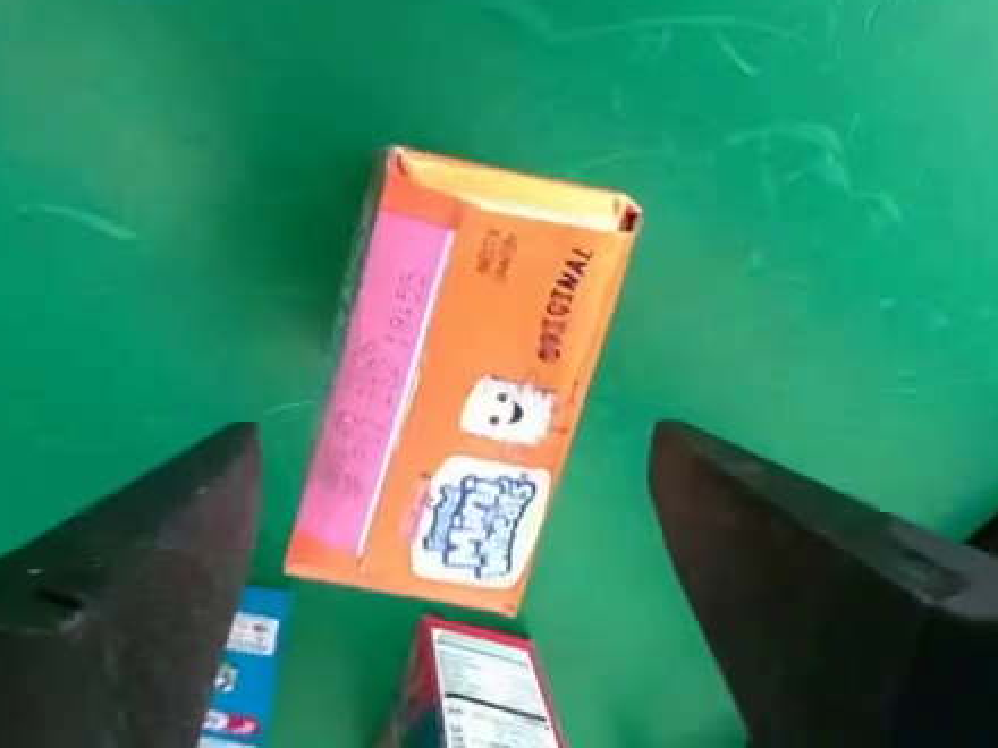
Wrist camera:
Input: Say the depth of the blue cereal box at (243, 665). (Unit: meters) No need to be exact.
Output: I'd say 0.22 m.
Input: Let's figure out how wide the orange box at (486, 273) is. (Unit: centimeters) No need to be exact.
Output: Approximately 4 cm.
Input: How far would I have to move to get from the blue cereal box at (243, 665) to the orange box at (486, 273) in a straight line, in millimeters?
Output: I'd say 162 mm.
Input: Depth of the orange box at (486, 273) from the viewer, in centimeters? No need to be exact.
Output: That's 11 cm.
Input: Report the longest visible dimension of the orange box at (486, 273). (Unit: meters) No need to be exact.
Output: It comes to about 0.07 m.
